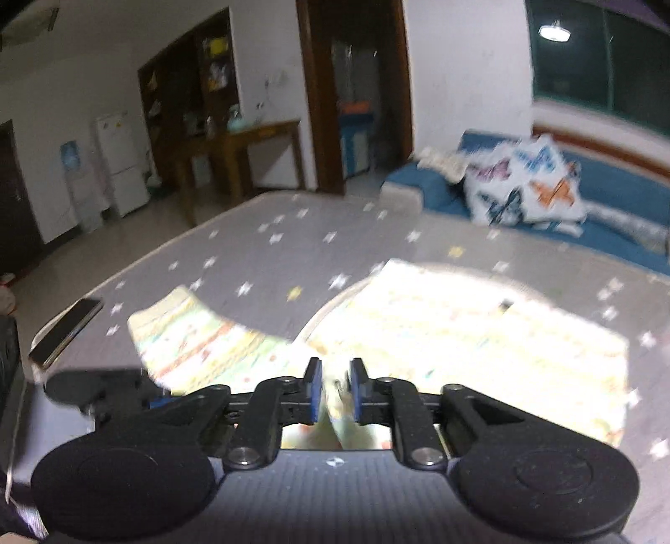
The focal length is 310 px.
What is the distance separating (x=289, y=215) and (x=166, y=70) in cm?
415.4

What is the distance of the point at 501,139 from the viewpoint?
1.429 m

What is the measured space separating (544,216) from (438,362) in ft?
4.177

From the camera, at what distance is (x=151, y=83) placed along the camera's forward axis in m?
3.014

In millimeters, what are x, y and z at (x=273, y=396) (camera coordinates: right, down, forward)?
(-18, 31, 86)

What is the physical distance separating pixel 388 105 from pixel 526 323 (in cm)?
397.4

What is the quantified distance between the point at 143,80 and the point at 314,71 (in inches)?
121.54

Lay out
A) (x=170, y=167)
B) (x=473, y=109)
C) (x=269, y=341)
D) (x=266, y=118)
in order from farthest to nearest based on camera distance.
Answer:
(x=170, y=167) → (x=266, y=118) → (x=473, y=109) → (x=269, y=341)

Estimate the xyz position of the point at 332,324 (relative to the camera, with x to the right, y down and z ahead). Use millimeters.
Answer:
(-3, 38, 335)

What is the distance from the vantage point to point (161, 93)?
10.012ft

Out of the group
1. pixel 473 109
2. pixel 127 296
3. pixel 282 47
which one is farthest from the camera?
pixel 282 47

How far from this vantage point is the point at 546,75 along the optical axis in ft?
4.884

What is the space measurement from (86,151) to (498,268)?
4.697m

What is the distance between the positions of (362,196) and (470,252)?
241.3cm

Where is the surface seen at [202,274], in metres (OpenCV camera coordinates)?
(-0.209, -0.024, 0.459)

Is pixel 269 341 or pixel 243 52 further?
pixel 243 52

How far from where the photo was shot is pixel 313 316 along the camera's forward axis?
0.351m

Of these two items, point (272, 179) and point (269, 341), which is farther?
point (272, 179)

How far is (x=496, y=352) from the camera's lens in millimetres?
274

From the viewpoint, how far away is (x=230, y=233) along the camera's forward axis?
0.581m

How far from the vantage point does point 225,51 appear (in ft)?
7.351

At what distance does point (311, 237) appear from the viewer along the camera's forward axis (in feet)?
1.719

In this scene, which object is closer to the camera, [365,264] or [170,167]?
[365,264]
